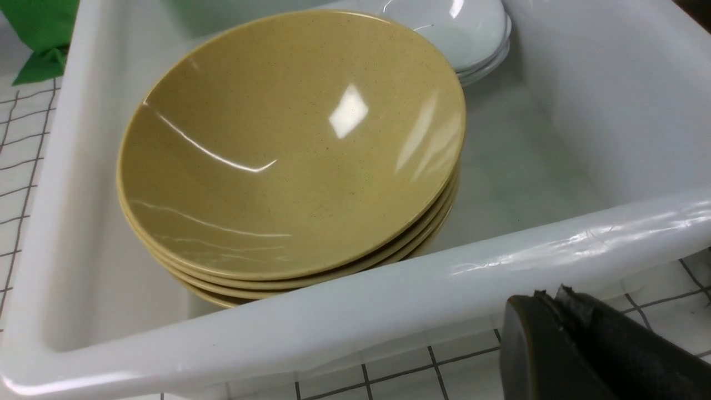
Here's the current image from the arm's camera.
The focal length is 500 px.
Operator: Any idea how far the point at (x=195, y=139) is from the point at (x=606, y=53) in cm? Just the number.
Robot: 29
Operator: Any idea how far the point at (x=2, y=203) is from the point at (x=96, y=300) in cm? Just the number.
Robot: 30
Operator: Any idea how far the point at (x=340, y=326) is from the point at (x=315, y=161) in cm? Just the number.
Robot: 19
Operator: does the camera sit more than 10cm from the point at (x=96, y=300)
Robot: Yes.
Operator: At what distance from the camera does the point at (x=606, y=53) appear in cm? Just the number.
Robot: 35
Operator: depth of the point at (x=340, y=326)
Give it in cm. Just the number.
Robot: 21
